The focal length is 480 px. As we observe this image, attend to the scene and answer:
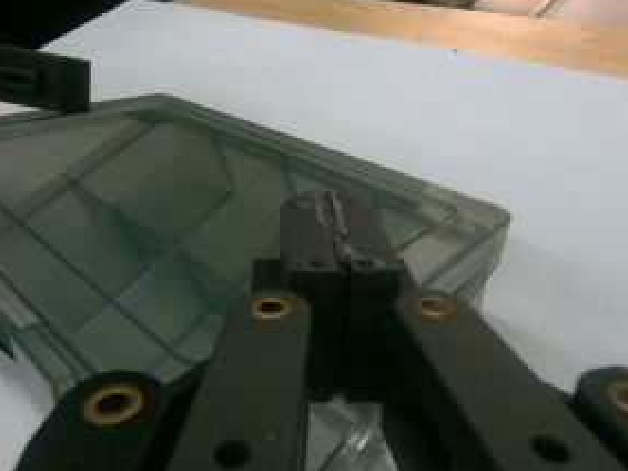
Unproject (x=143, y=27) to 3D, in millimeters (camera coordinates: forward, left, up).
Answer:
(482, 174, 210)

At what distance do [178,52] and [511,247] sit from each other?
13.23 inches

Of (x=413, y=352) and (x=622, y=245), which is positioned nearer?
(x=413, y=352)

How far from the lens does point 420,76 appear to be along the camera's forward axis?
32.0 centimetres

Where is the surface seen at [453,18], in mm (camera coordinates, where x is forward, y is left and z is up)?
(412, -116, 181)

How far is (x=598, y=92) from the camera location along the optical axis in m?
0.28

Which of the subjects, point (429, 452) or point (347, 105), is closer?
point (429, 452)

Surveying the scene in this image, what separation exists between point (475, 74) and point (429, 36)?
0.361ft

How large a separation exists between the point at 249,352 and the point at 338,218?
0.05m

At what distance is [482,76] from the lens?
30.6 cm

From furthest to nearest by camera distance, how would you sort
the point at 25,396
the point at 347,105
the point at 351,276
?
the point at 347,105, the point at 25,396, the point at 351,276

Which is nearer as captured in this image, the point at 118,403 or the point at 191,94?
the point at 118,403

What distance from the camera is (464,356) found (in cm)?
6.6

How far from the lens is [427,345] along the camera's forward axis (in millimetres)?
68

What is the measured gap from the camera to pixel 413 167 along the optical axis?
26.0cm

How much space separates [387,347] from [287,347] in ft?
0.08

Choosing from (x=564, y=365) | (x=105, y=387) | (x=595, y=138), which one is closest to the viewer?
(x=105, y=387)

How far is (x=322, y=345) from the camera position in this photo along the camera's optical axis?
0.09 meters

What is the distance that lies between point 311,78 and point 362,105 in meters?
0.05

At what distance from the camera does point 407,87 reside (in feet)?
1.03

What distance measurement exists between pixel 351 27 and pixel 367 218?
37.8 centimetres

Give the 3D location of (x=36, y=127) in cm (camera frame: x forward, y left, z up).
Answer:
(21.3, 12.7, 4.9)

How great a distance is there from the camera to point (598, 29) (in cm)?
36.0
